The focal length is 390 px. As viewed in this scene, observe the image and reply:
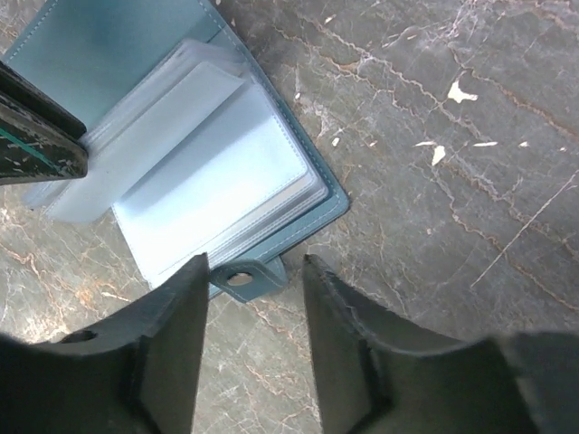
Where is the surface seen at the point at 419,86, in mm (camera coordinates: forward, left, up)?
(165, -53, 54)

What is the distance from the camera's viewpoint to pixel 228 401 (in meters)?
0.20

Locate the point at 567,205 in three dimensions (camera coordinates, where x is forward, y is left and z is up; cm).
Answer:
(15.4, -10.4, 0.4)

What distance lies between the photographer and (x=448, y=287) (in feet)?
0.54

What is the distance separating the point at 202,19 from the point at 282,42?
40 mm

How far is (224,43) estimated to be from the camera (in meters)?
0.18

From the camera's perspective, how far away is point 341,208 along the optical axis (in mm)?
174

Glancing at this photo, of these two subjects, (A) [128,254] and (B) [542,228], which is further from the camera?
(A) [128,254]

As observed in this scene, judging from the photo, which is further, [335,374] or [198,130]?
[198,130]

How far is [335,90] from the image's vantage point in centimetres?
17.3

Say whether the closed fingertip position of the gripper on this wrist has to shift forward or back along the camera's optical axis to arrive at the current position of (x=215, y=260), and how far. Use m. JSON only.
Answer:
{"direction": "forward", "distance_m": 0.028}

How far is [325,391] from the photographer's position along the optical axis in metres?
0.09

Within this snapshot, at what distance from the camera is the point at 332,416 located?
80 mm

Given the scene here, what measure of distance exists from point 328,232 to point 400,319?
91 mm

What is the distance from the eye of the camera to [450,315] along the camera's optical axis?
166mm

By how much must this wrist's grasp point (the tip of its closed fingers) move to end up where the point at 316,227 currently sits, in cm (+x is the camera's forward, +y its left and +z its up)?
(2.8, -2.5, 1.3)

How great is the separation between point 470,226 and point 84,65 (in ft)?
0.66

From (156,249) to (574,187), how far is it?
17.8cm

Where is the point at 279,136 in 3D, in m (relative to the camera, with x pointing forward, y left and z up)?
(0.172, 0.005, 0.035)

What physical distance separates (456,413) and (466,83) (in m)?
0.15

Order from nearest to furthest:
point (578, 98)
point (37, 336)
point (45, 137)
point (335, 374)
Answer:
point (335, 374)
point (45, 137)
point (578, 98)
point (37, 336)

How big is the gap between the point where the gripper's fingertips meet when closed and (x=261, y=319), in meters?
0.05

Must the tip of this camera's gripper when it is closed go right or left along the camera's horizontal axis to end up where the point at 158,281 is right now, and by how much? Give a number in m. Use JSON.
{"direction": "left", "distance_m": 0.052}

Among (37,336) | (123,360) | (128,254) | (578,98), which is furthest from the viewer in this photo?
(37,336)

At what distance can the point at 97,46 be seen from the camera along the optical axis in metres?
0.19

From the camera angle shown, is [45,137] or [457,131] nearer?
[45,137]

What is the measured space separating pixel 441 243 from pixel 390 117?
56mm
